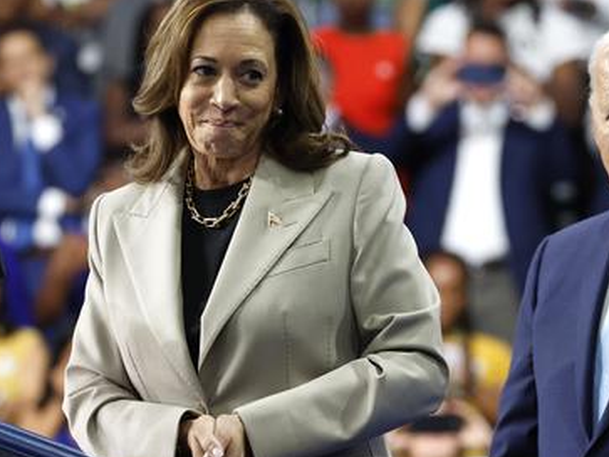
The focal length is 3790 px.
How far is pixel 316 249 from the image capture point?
5.41 m

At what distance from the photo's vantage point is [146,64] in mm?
5700

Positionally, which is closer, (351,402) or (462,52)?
(351,402)

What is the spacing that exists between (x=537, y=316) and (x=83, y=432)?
2.35 ft

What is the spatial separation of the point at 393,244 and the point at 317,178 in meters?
0.19

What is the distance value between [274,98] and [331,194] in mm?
188

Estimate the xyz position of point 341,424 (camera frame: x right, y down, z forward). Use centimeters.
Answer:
(5, 27, 516)

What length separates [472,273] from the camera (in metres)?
14.6

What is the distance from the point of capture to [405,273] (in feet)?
17.8

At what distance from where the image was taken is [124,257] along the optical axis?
18.2 feet

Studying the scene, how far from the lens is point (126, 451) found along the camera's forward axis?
525 centimetres

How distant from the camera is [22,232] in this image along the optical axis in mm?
15513

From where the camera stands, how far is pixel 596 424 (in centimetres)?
533

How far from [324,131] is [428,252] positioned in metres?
8.93

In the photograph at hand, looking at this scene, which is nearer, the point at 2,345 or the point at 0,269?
the point at 0,269

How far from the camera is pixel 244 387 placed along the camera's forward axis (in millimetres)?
5297

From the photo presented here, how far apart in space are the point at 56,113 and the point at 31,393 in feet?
5.37

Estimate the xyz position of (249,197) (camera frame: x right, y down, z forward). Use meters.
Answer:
(-0.08, -0.05, 5.50)

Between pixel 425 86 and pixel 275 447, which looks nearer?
pixel 275 447

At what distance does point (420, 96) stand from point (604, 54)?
9683 millimetres

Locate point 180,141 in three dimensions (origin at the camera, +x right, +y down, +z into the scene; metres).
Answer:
(-0.19, -0.13, 5.77)
